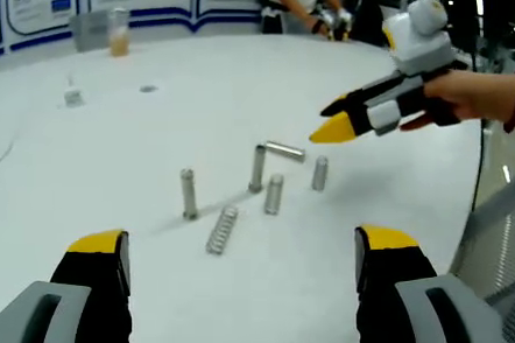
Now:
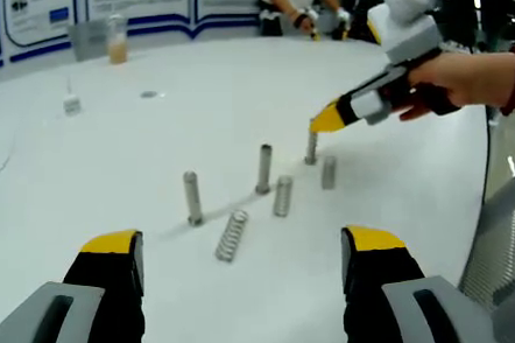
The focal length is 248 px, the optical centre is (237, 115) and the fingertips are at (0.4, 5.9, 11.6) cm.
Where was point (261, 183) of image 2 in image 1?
[254, 182]
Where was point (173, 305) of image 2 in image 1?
[163, 296]
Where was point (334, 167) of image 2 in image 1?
[326, 168]
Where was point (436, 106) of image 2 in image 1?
[439, 118]
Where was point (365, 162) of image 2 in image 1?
[358, 165]
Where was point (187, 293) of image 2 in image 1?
[178, 284]
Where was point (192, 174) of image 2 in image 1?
[189, 171]
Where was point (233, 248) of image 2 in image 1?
[222, 242]
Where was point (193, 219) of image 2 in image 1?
[188, 214]
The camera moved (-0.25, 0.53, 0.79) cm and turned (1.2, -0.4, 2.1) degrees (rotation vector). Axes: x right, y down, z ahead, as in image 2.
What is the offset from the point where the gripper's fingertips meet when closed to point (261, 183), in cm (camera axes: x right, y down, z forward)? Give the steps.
Match in image 1: (254, 182)
Lens distortion: small
Without the rotation = (254, 182) rotated by (-1.2, 0.4, -2.1) degrees = (258, 187)
Disparity in y = 187 − 183 = 4 px, too small to triangulate
Estimated depth ≈ 25.6 cm
Right of the camera ≈ 2.5 cm
Down from the camera ≈ 7.2 cm
Offset = (right, down, depth) − fingertips = (2.5, 7.2, 25.6) − (0.4, 5.9, 11.6) = (2.1, 1.3, 14.0) cm
If I closed now, would that point be between the fingertips? no
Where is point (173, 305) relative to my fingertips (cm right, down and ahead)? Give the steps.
Match in image 1: (163, 296)
Lens distortion: too large to triangulate
Estimated depth ≈ 14.1 cm
Right of the camera ≈ -4.9 cm
Down from the camera ≈ 14.2 cm
Offset = (right, down, depth) − fingertips = (-4.9, 14.2, 14.1) − (0.4, 5.9, 11.6) = (-5.3, 8.3, 2.5) cm
If I closed now, would that point be between the fingertips? no
